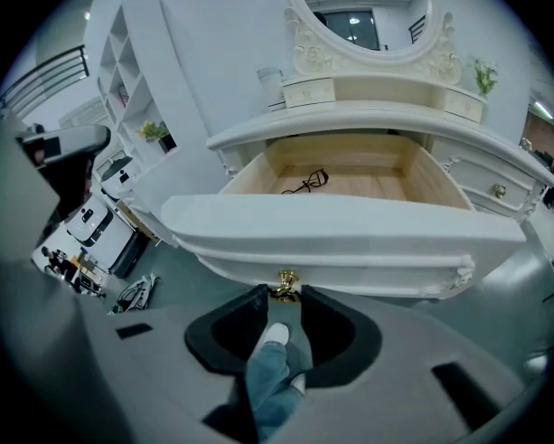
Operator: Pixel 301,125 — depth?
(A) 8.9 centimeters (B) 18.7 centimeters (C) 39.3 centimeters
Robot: B
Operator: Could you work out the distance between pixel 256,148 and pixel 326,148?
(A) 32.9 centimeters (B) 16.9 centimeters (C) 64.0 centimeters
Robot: B
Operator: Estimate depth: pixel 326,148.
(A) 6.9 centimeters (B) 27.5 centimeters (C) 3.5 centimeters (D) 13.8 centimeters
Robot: B
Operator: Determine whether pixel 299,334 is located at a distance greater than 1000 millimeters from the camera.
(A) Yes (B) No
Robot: B
